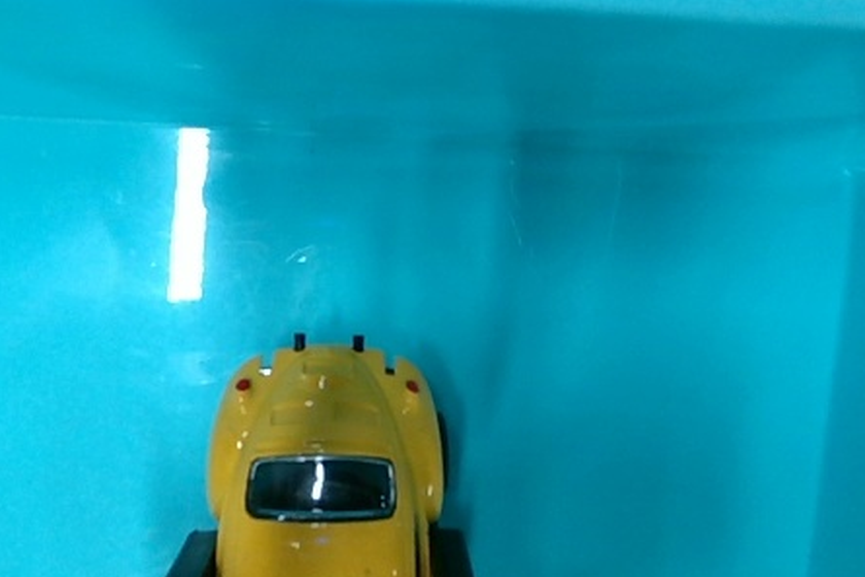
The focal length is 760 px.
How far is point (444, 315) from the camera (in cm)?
18.2
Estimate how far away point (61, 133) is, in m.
0.174
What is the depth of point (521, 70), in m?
0.107
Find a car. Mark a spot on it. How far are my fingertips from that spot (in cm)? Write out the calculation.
Where the fingertips would meet: pixel (324, 570), depth ≈ 16.4 cm
Car: pixel (323, 482), depth ≈ 14.0 cm
Ahead = object depth − fingertip depth = 14.0 − 16.4 = -2.4 cm
Right of the fingertips ≈ 0.1 cm
Down from the fingertips ≈ -2.6 cm
Straight-line distance = √(ahead² + right² + down²) = √((-2.4)² + 0.1² + (-2.6)²) = 3.5 cm
